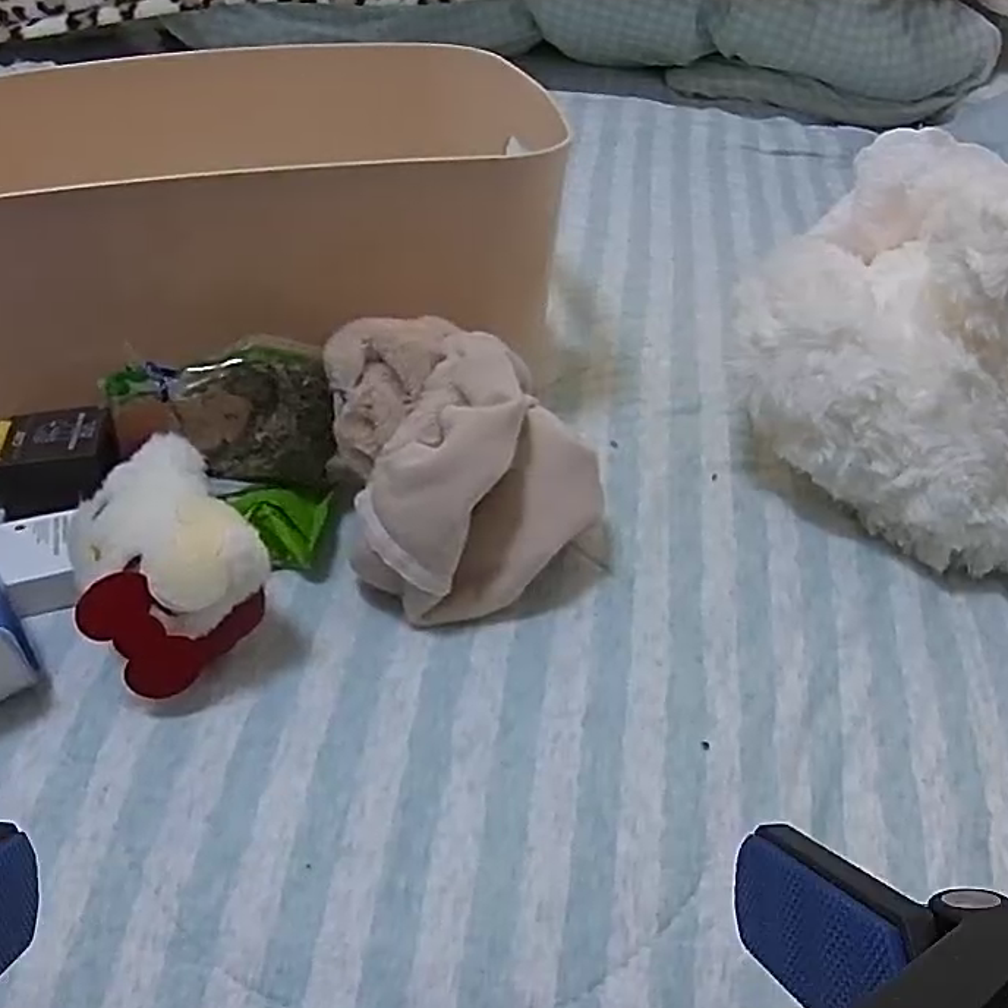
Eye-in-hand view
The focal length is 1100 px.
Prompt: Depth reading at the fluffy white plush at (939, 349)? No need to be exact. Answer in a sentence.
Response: From the look of it, the fluffy white plush at (939, 349) is 0.34 m from the camera.

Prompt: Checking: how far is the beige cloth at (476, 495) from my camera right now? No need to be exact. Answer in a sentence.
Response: The beige cloth at (476, 495) is at a depth of 0.32 m.

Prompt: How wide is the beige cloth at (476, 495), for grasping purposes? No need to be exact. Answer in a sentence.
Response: For the beige cloth at (476, 495), the width is 0.07 m.

